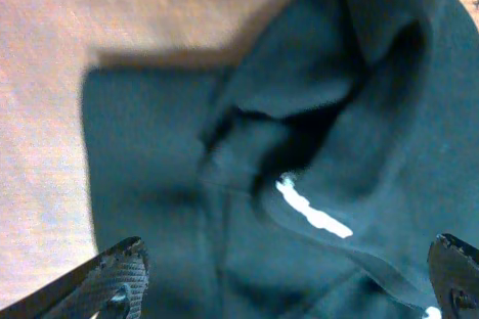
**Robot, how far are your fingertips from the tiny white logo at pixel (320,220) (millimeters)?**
That's about 67 mm.

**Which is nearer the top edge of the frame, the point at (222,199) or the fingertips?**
The point at (222,199) is closer to the top edge than the fingertips.

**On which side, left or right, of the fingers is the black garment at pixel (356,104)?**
That's right.

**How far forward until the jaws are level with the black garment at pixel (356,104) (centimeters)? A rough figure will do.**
8 cm forward.

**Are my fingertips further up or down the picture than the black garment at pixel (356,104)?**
The fingertips are further down in the picture.

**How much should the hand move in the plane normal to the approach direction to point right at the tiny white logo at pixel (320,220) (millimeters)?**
The gripper should go 15 mm right and 35 mm down.

